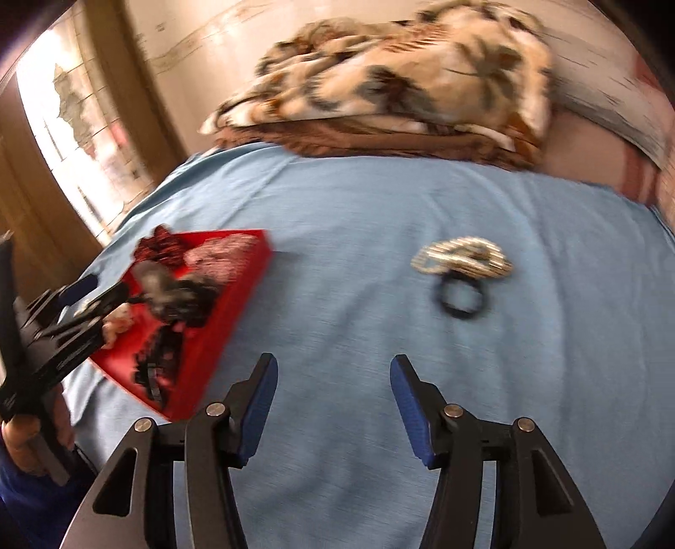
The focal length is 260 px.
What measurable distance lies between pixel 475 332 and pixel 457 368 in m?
0.039

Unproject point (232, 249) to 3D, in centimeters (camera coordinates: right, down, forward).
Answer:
(-11.5, -4.8, 27.7)

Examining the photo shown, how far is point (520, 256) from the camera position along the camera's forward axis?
9.35 inches

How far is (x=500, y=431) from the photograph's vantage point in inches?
2.50

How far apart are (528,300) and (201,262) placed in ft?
1.196

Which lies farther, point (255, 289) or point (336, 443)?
point (255, 289)

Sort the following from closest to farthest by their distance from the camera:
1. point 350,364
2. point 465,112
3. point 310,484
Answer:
point 310,484 → point 350,364 → point 465,112

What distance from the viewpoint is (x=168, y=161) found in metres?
0.917

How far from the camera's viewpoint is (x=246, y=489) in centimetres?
14.9

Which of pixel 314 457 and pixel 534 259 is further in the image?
pixel 534 259

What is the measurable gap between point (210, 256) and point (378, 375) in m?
0.230

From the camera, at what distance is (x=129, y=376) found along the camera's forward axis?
0.227 metres

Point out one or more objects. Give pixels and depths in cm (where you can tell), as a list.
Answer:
- blue sheet [359, 237]: 30.6 cm
- pearl bracelet [462, 256]

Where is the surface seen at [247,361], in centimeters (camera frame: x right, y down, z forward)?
(-8.1, 6.5, 22.9)

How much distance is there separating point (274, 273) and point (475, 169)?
38.2 centimetres

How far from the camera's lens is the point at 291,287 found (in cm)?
27.7

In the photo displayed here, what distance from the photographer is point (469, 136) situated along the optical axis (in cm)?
36.5

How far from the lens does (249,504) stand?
5.50 inches
